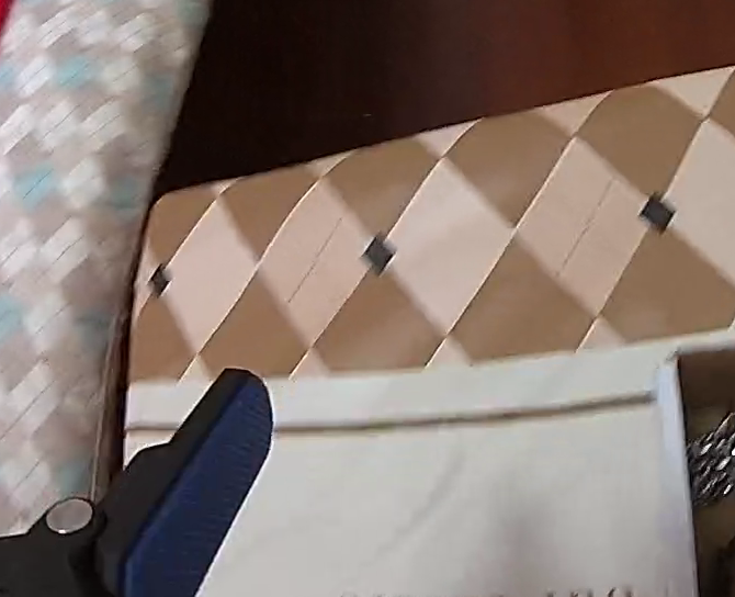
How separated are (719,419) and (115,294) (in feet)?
1.117

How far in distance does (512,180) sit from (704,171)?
0.084m

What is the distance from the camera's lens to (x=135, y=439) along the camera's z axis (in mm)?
311

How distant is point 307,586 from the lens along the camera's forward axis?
10.08 inches

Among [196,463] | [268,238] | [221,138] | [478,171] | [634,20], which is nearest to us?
[196,463]

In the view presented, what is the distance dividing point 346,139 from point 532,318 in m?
0.700

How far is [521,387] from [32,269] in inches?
11.59

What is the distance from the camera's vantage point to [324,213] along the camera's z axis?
314mm

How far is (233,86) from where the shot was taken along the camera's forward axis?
104.1 centimetres

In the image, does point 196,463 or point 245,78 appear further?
point 245,78

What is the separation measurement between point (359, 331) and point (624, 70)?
68.7 cm

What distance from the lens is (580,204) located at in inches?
10.61

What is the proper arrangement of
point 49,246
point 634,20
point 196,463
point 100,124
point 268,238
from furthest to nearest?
point 634,20 > point 100,124 > point 49,246 > point 268,238 > point 196,463

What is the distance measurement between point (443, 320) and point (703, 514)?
5.02 inches

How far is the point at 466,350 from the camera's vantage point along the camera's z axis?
267mm

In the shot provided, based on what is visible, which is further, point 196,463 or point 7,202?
point 7,202

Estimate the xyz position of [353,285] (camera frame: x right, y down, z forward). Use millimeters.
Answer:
(-6, -5, 296)

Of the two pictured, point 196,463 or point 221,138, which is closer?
point 196,463

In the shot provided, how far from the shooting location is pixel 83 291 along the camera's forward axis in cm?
38.5

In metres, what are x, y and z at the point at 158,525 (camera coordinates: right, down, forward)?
(-0.028, 0.030, 0.082)

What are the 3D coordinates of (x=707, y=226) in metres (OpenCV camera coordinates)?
(0.136, -0.027, 0.246)

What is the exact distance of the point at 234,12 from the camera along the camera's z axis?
1121 mm

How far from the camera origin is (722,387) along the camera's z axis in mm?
195
